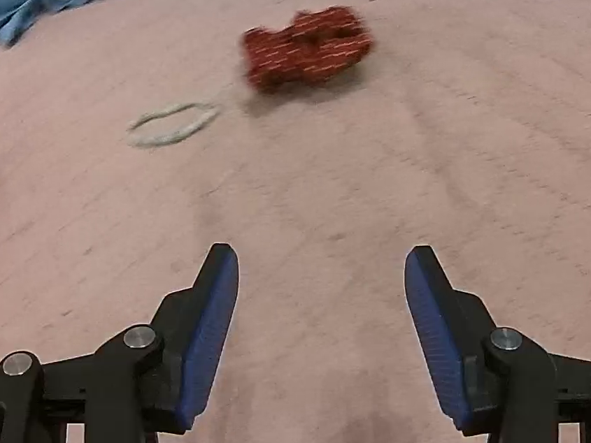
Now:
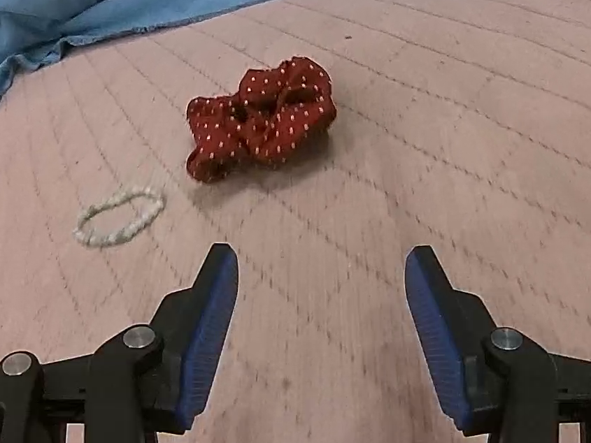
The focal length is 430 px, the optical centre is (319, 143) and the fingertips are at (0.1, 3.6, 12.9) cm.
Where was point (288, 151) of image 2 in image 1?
[334, 70]
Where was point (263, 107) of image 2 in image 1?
[308, 40]
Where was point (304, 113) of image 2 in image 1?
[347, 44]
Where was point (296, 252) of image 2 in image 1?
[329, 163]
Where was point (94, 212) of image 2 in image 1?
[146, 119]
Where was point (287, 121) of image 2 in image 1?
[332, 50]
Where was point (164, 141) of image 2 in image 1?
[215, 65]
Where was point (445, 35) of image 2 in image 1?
[454, 6]
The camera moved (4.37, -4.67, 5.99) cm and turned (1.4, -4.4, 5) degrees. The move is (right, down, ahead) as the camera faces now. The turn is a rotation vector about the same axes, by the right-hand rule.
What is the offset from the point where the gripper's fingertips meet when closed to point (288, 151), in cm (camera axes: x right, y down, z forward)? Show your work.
In image 1: (334, 70)
Lens distortion: small
Corrected for the turn = (334, 70) rotated by (-1.4, 4.4, -5) degrees = (361, 78)
Shift in x = 361 - 288 = 73 px
Pixels from centre = 361 - 319 = 42 px
Depth = (focal length * move right - pixels from centre * move ahead) / shift = (430 * 4.37 - 42 * 5.99) / 73 = (1879.1 - 251.58) / 73 = 1627.52 / 73 = 22.3 cm
Right of the camera = (x - centre x) * depth / focal length = (288 - 319) * 22.3 / 430 = -1.6 cm
Down from the camera = (y - centre y) * depth / focal length = (151 - 143) * 22.3 / 430 = 0.4 cm
Offset = (right, down, depth) - fingertips = (-1.6, 0.4, 22.3) - (0.1, 3.6, 12.9) = (-1.7, -3.2, 9.4) cm
Would the fingertips close on that exact spot? no
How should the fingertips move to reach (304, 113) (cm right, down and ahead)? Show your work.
In image 1: (347, 44)
Lens distortion: small
Corrected for the turn = (347, 44) rotated by (-1.4, 4.4, -5) degrees = (372, 51)
Shift in x = 372 - 304 = 68 px
Pixels from centre = 372 - 319 = 53 px
Depth = (focal length * move right - pixels from centre * move ahead) / shift = (430 * 4.37 - 53 * 5.99) / 68 = (1879.1 - 317.47) / 68 = 1561.63 / 68 = 23.0 cm
Right of the camera = (x - centre x) * depth / focal length = (304 - 319) * 23.0 / 430 = -0.8 cm
Down from the camera = (y - centre y) * depth / focal length = (113 - 143) * 23.0 / 430 = -1.6 cm
Offset = (right, down, depth) - fingertips = (-0.8, -1.6, 23.0) - (0.1, 3.6, 12.9) = (-0.9, -5.2, 10.1) cm
Would the fingertips close on that exact spot? no
